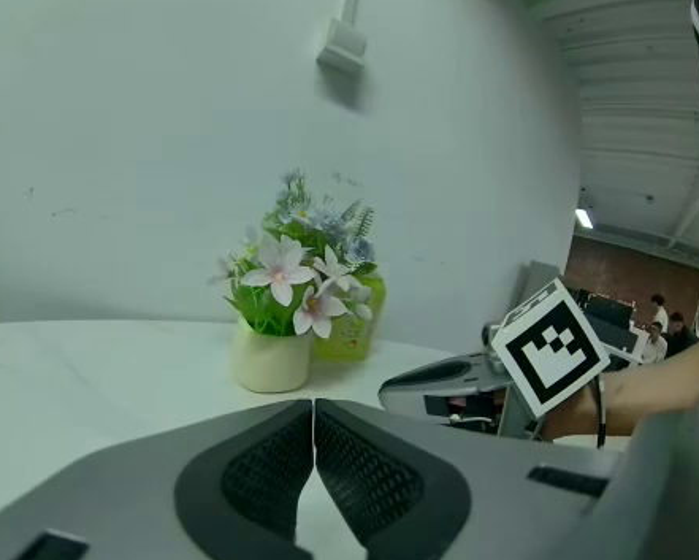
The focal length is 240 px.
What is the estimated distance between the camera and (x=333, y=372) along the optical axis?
0.367m

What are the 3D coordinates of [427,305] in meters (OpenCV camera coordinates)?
(0.233, 0.075, 0.715)

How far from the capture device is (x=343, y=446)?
0.083 meters

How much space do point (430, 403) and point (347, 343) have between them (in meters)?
0.208

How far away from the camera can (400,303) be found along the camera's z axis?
65.4 centimetres

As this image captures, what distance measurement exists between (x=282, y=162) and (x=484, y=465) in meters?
0.472

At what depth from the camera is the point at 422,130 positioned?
549 mm

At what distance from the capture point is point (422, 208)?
609mm

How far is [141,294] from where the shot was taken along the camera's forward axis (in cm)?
33.2

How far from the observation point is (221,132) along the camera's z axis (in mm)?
337

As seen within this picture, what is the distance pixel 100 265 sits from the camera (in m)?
0.281

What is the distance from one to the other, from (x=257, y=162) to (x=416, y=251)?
0.441 m

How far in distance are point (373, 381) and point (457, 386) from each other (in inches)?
7.85

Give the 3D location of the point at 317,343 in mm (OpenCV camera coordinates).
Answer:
(-51, 105, 385)

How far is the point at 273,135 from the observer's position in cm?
38.5

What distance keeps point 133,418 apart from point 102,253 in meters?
0.299

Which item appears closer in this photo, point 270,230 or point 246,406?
point 246,406

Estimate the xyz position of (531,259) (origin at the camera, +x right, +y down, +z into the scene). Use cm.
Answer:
(90.0, -9.9, 107.0)

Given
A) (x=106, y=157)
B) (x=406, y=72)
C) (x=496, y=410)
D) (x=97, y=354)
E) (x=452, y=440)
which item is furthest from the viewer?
(x=406, y=72)

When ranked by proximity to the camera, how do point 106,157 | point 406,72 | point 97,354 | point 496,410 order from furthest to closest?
point 406,72 → point 106,157 → point 97,354 → point 496,410

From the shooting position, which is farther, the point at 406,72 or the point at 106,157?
the point at 406,72

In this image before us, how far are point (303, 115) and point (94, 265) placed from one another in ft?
1.559

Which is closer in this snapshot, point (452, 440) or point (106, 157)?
point (452, 440)
